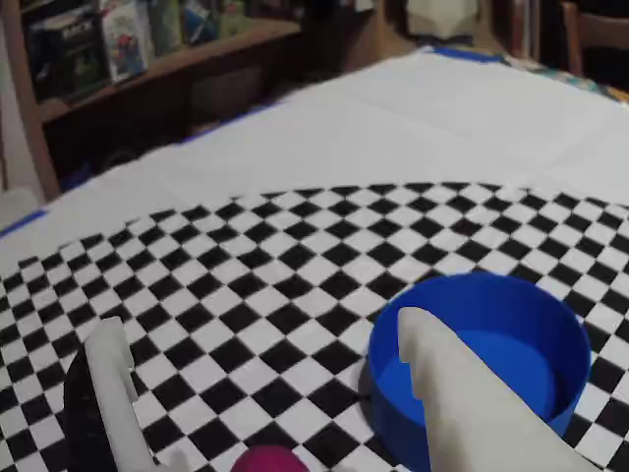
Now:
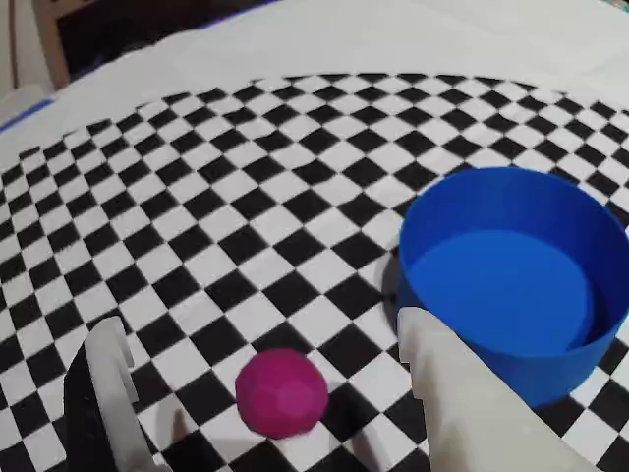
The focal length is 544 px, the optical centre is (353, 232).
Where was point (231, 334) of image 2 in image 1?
[225, 433]
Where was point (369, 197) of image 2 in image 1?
[344, 307]
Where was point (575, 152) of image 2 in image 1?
[538, 247]
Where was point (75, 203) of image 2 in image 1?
[75, 313]
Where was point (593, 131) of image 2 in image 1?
[556, 224]
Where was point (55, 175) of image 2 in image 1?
[54, 285]
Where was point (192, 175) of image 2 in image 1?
[182, 291]
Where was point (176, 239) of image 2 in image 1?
[171, 350]
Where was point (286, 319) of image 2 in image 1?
[273, 419]
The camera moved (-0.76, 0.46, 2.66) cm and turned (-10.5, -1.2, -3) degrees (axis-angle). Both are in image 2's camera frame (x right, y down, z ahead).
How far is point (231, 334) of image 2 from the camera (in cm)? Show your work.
Match in image 1: (225, 433)
Lens distortion: too large to triangulate
Depth ≈ 22.6 cm
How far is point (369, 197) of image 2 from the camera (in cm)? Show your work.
Match in image 1: (344, 307)
Lens distortion: small
Without the rotation = (344, 307) rotated by (10.5, 1.2, 3) degrees = (354, 207)
Parallax in x = 354 - 369 = -15 px
Pixels from centre = 354 - 353 = 1 px
Depth = (focal length · move right - pixels from centre · move ahead) / parallax = (544 · (-0.76) - 1 · 2.66) / (-15) = (-413.44 - 2.66) / (-15) = -416.1 / (-15) = 27.7 cm
